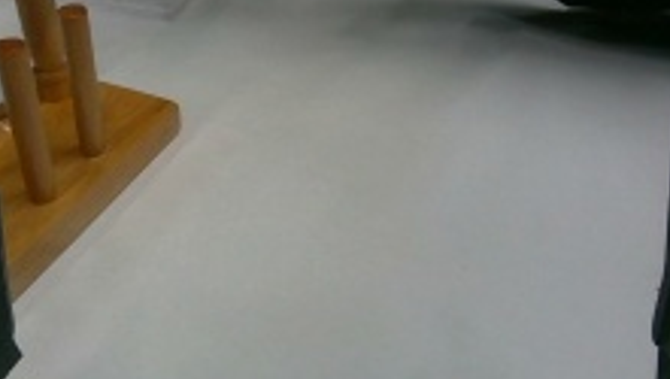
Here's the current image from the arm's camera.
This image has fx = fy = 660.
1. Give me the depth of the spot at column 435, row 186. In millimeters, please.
Looks like 266 mm.
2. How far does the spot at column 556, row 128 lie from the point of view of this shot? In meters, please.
Roughly 0.30 m.
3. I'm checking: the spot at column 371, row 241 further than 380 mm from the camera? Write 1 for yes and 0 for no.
0
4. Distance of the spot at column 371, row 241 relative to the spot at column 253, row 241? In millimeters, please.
Roughly 42 mm.
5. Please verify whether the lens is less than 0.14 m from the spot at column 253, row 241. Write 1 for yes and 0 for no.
0
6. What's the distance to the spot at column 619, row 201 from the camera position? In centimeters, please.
The depth is 27 cm.
